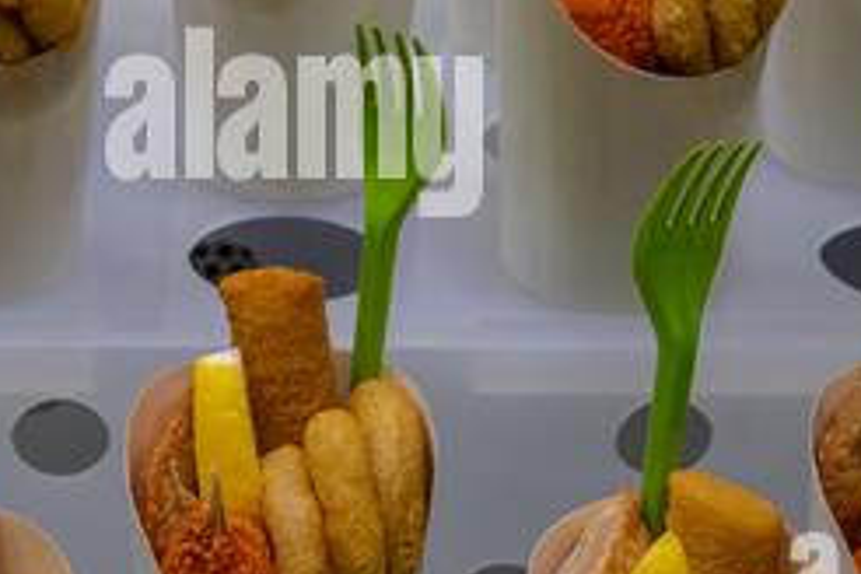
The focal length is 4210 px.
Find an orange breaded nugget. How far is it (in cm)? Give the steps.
Position in the image: (281, 348)
Edge pixels: (271, 271), (295, 442)
Size in pixels = sqrt((295 - 271)^2 + (442 - 271)^2) = 173 px
Actual size: about 4.5 cm
Distance from the camera = focal length * actual size / size in pixels = 4210 * 4.5 / 173 = 109.5 cm
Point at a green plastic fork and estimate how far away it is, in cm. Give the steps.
Position in the image: (684, 292)
Edge pixels: (652, 533), (708, 145)
Size in pixels = sqrt((708 - 652)^2 + (533 - 145)^2) = 392 px
Actual size: about 9.8 cm
Distance from the camera = focal length * actual size / size in pixels = 4210 * 9.8 / 392 = 105.2 cm
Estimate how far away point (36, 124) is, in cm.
119.6
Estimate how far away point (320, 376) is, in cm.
108.6
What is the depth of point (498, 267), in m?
1.243
